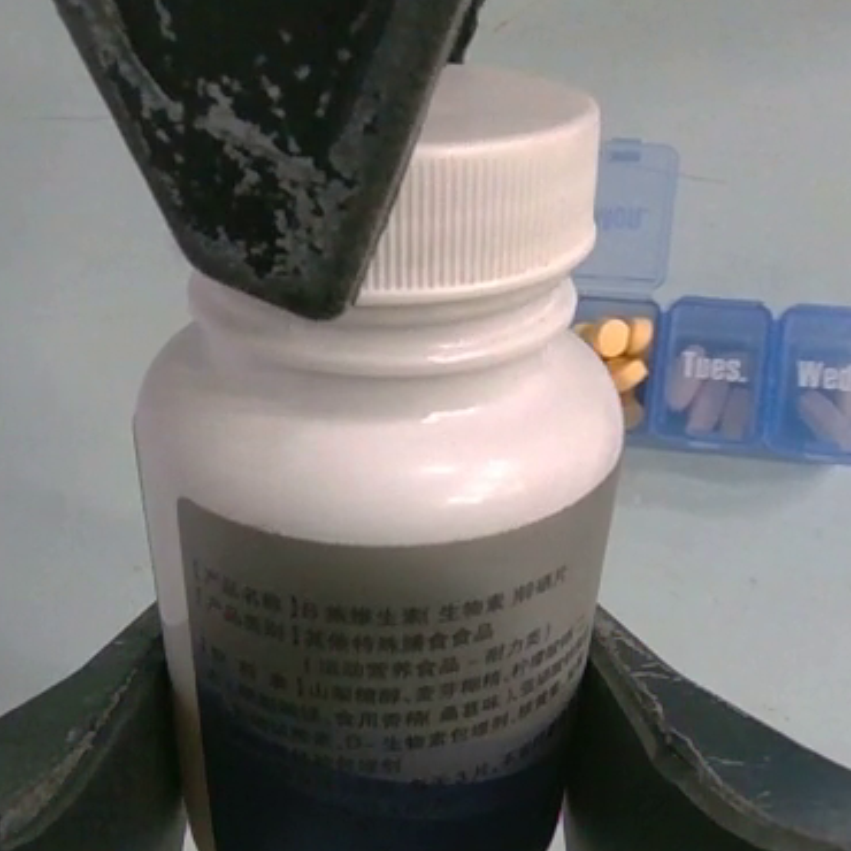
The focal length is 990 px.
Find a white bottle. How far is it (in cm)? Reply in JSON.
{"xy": [380, 445], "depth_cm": 8.6}
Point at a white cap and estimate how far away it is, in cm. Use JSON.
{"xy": [488, 231], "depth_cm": 7.9}
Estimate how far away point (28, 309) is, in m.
0.334
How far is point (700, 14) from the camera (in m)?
0.306
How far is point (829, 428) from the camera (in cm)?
25.1
